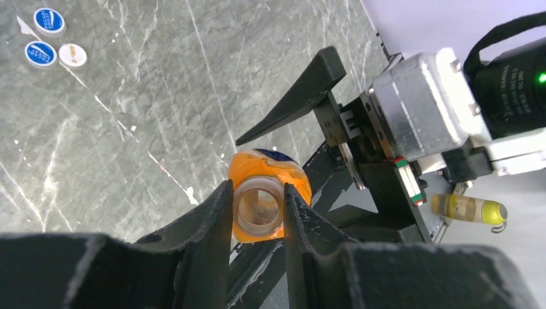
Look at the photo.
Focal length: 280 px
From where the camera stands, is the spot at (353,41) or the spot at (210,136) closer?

spot at (210,136)

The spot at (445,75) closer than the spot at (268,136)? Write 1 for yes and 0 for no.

1

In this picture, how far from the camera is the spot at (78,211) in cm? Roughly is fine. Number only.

36

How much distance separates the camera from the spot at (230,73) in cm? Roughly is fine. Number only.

48

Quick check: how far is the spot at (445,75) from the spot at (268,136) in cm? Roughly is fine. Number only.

42

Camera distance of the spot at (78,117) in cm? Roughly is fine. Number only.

36

